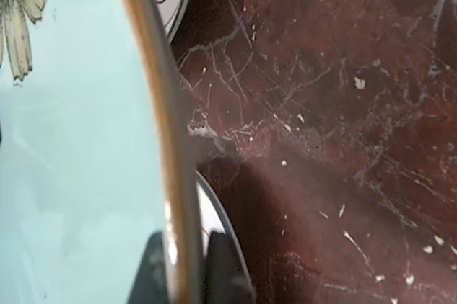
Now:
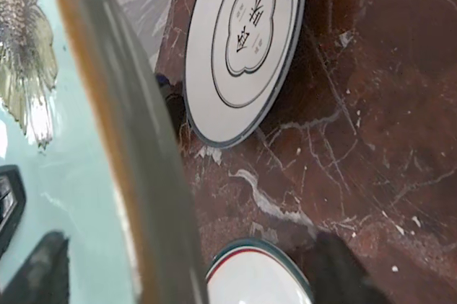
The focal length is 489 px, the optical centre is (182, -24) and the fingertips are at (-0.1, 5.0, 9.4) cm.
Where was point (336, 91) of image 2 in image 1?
[235, 9]
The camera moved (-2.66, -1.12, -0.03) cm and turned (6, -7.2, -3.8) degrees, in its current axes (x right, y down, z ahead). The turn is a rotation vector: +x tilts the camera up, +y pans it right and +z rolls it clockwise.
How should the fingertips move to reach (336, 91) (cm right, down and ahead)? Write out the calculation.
In image 1: (235, 9)
Lens distortion: small
Without the rotation = (235, 9) rotated by (-6, 7.2, 3.8) degrees = (295, 68)
Parallax in x = 295 - 336 = -41 px
Pixels from centre = 295 - 182 = 113 px
Depth = (focal length * move right - pixels from centre * move ahead) / parallax = (489 * (-2.66) - 113 * (-0.03)) / (-41) = (-1300.74 - (-3.39)) / (-41) = -1297.35 / (-41) = 31.6 cm
Right of the camera ~ 10.0 cm
Down from the camera ~ 7.0 cm
From the fingertips = (right, down, depth) - fingertips = (10.0, 7.0, 31.6) - (-0.1, 5.0, 9.4) = (10.1, 2.0, 22.2) cm
Would the fingertips close on that exact spot? no
